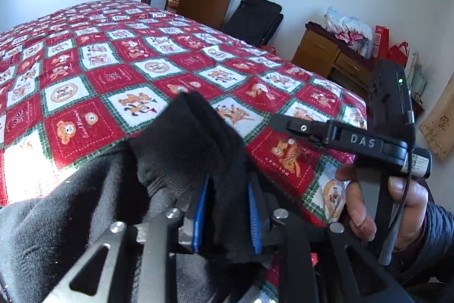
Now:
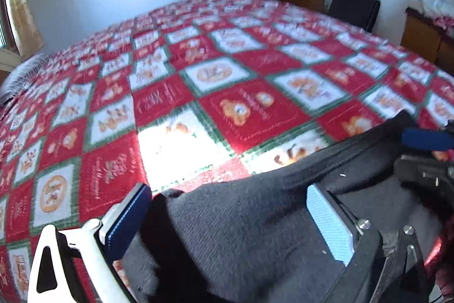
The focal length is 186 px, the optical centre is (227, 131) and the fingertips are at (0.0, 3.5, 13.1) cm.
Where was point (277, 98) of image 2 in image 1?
[101, 117]
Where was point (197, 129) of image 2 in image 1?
[37, 148]
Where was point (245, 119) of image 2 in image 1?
[69, 139]
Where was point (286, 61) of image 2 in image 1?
[130, 78]
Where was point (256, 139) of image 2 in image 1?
[73, 156]
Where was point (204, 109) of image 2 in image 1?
[45, 129]
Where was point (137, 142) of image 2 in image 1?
[3, 160]
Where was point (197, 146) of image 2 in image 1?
[35, 163]
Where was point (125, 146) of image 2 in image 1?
out of view
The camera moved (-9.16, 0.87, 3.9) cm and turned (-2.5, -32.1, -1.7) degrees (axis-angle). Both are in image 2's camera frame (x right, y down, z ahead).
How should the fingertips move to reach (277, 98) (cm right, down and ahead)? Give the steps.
Match in image 1: (101, 117)
Lens distortion: too large to triangulate
Depth by eye ~ 22.0 cm
Right of the camera ~ 6.1 cm
Down from the camera ~ -3.9 cm
Offset = (right, down, depth) - fingertips = (6.1, -3.9, 22.0) - (0.0, 3.5, 13.1) = (6.1, -7.4, 8.9) cm
Between the fingers? no
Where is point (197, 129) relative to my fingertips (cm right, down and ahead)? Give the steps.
Match in image 1: (37, 148)
Lens distortion: too large to triangulate
Depth by eye ~ 19.8 cm
Right of the camera = (x - centre x) * depth / focal length = (197 - 227) * 19.8 / 186 = -3.2 cm
Down from the camera = (y - centre y) * depth / focal length = (129 - 131) * 19.8 / 186 = -0.2 cm
Offset = (right, down, depth) - fingertips = (-3.2, -0.2, 19.8) - (0.0, 3.5, 13.1) = (-3.2, -3.7, 6.7) cm
Between the fingers? no
